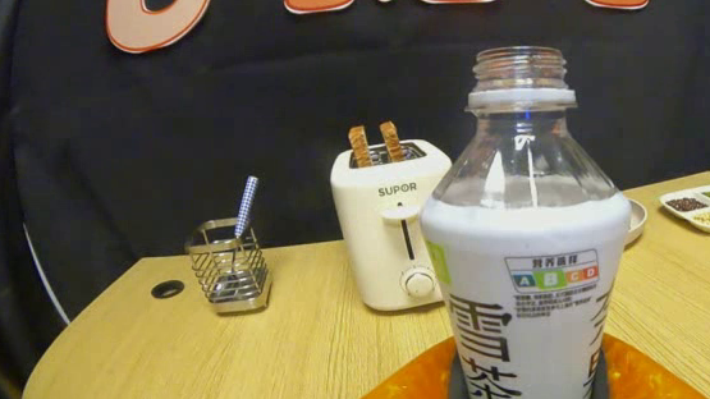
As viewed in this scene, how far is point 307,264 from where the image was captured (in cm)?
54.3

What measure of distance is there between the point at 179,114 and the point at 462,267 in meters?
0.642

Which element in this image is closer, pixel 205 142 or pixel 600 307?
pixel 600 307

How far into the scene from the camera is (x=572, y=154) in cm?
8.8

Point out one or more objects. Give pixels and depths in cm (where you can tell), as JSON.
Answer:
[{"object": "small wire holder", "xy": [228, 266]}, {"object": "cream toaster", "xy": [386, 232], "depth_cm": 36.6}, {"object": "small round plate", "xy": [637, 219]}, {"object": "utensil", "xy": [246, 206], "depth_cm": 48.7}, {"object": "bottle", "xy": [527, 289], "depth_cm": 8.2}]

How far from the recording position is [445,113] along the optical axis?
0.606 m

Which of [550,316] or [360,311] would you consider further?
[360,311]

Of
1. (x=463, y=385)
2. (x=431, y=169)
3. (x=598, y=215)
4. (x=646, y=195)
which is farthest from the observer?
(x=646, y=195)

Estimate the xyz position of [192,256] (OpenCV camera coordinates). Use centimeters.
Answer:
(-17.8, 6.8, 41.7)

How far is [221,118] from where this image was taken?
24.52 inches

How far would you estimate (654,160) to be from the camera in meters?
0.635

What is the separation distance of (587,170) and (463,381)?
8.1 cm

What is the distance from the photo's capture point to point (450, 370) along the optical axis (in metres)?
0.122

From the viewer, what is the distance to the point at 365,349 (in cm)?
34.9

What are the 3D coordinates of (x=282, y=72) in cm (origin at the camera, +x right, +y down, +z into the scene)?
(-12.0, -20.6, 59.7)

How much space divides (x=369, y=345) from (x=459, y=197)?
0.985 feet

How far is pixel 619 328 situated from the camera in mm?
283

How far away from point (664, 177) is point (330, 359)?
717 mm
